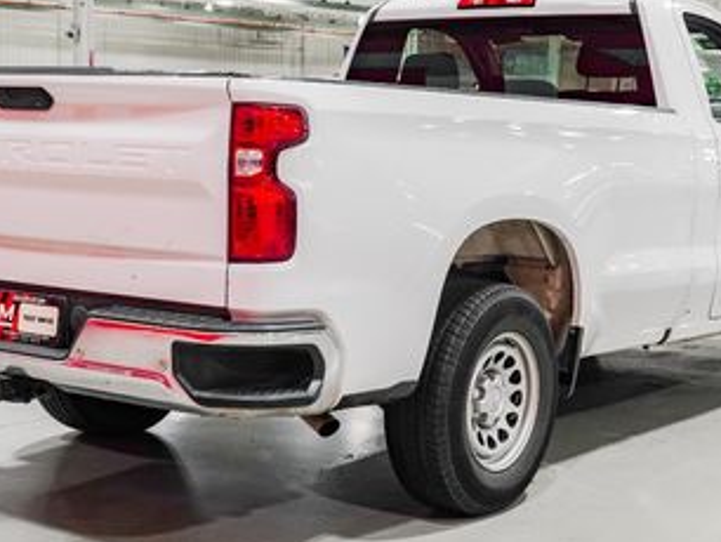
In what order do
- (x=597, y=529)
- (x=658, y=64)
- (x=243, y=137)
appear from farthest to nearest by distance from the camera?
(x=658, y=64) → (x=597, y=529) → (x=243, y=137)

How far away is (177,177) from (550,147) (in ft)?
4.61

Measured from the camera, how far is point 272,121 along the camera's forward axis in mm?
3627

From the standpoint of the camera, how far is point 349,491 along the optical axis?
480 cm

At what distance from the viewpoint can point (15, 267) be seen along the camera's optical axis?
4.12m

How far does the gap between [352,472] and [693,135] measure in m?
1.88

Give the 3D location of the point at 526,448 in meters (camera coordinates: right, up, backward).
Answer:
(0.56, -0.60, -4.63)

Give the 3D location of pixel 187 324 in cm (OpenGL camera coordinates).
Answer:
(-47, -14, -370)

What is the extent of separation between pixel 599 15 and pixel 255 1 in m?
33.5

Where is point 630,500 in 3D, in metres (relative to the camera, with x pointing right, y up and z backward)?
(0.93, -0.79, -4.73)

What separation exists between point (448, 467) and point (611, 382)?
269cm

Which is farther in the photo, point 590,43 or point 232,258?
point 590,43

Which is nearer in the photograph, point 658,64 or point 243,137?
point 243,137

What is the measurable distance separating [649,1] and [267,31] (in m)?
43.9

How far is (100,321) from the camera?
3829 mm

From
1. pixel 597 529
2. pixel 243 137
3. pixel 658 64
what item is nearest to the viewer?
pixel 243 137

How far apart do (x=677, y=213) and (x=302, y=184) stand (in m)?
2.11

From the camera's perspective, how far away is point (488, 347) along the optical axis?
4.39m

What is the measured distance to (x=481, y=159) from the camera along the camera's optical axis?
426 centimetres

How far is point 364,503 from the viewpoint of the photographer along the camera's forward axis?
4666 mm

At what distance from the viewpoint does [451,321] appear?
14.1 feet

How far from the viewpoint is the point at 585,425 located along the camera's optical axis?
5.89 metres

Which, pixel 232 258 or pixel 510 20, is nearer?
pixel 232 258
